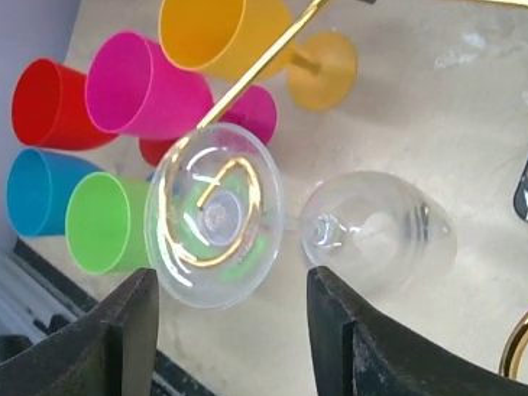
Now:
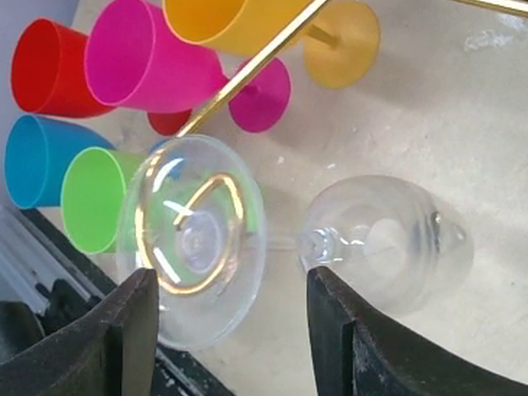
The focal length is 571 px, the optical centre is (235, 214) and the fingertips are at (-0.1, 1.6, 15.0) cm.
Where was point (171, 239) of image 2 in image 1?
[194, 218]
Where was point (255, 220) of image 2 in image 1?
[273, 198]
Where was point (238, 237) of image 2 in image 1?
[257, 212]
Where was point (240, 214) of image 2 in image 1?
[258, 195]
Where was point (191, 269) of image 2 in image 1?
[213, 242]
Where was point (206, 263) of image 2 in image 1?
[227, 236]
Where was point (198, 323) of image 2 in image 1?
[218, 291]
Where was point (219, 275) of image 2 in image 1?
[239, 246]
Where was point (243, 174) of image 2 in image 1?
[263, 156]
